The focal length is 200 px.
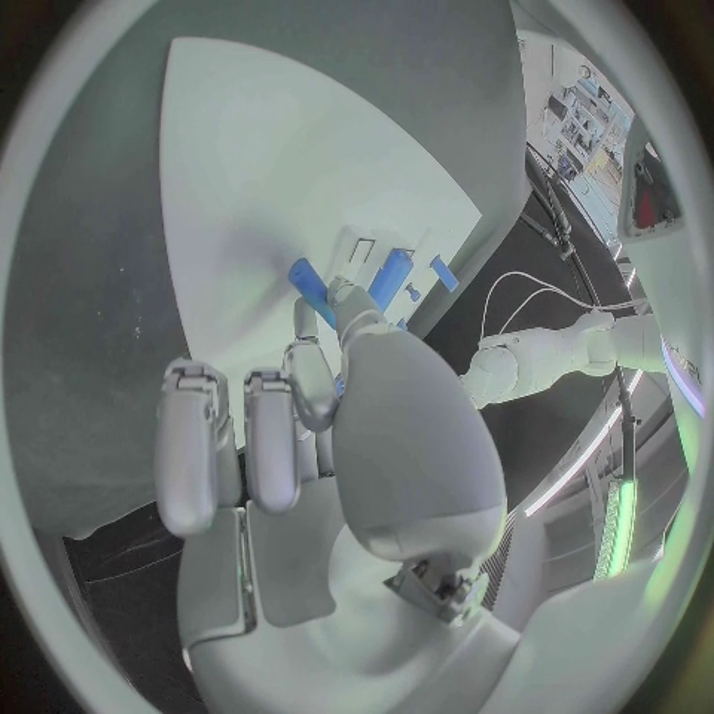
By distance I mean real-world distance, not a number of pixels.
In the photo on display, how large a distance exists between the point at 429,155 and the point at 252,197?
0.443 ft

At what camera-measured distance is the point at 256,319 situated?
0.139m

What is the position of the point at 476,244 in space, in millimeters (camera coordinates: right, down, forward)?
(272, -191, 355)

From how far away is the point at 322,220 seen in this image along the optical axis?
11.6cm

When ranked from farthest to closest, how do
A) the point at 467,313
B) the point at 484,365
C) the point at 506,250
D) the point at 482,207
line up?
the point at 467,313
the point at 506,250
the point at 484,365
the point at 482,207

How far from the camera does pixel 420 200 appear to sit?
0.506ft

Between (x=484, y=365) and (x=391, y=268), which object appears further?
(x=484, y=365)

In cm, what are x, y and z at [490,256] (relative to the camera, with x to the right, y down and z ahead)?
(48.3, -27.4, 56.1)

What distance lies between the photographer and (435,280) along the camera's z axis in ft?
1.117

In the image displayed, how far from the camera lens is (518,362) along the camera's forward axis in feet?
0.978

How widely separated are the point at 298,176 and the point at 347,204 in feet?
0.134

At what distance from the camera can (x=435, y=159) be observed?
0.128 meters

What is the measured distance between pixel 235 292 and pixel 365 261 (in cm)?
9.8

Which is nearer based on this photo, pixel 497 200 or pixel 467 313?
pixel 497 200

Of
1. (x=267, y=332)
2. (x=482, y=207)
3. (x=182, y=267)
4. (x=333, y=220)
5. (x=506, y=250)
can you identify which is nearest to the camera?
(x=182, y=267)

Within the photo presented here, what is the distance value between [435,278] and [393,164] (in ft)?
0.826

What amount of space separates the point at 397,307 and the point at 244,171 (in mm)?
257

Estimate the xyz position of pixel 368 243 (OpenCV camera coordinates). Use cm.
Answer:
(1.3, -6.6, 13.8)

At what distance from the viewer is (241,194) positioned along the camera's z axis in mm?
74

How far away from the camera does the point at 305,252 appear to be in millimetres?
126

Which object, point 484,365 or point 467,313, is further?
point 467,313

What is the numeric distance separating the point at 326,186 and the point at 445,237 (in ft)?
0.667

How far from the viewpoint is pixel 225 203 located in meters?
0.072
